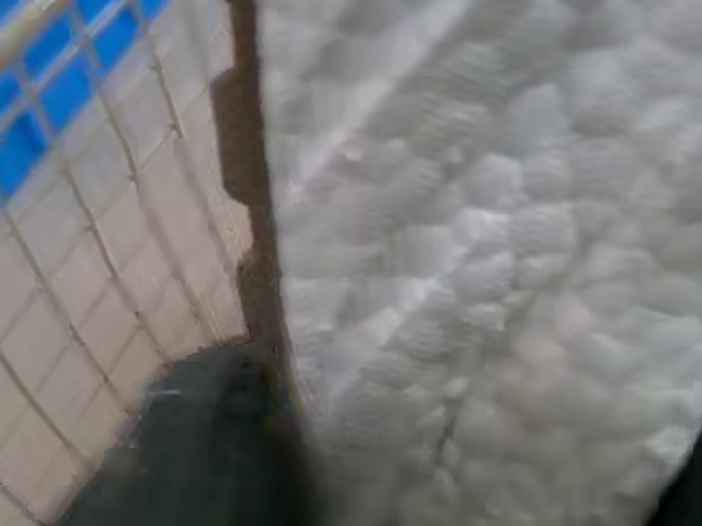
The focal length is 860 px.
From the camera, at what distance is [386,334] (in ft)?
0.208

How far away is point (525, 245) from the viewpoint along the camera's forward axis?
0.060 metres

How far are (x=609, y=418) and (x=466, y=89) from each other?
25 millimetres

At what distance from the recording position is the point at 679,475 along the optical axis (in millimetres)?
65

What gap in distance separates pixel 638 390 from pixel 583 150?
1.7cm

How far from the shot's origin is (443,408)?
65 mm

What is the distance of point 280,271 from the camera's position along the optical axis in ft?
0.210

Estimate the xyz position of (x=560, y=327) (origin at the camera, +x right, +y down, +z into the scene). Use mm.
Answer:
(15, 5, 61)

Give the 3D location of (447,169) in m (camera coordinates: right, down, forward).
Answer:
(0.007, -0.006, 0.060)

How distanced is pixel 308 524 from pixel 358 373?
1.4cm

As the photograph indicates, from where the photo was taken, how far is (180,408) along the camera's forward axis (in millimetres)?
67

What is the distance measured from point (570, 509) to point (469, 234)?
23mm

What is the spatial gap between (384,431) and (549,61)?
1.16 inches

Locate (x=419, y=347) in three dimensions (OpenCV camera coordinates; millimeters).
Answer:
(5, 6, 63)

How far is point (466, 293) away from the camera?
0.202 ft

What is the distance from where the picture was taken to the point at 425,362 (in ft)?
0.210

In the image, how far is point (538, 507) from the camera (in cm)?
6.6
